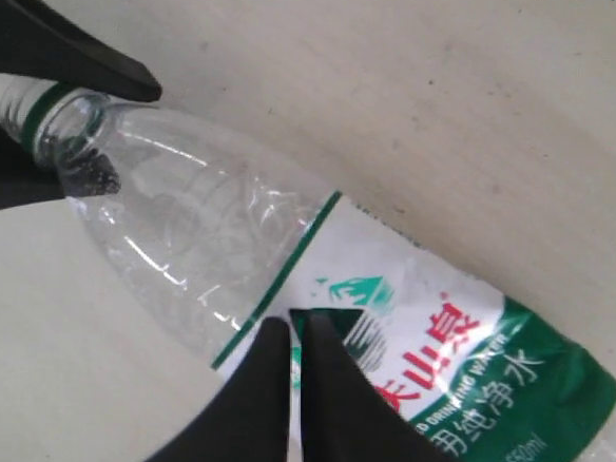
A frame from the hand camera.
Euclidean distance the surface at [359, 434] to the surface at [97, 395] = 7 inches
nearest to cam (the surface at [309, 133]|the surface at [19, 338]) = the surface at [309, 133]
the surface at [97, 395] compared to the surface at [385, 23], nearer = the surface at [385, 23]
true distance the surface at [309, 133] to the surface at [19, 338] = 6 inches
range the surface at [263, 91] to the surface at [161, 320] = 4 inches
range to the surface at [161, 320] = 8 inches
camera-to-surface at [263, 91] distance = 7 inches
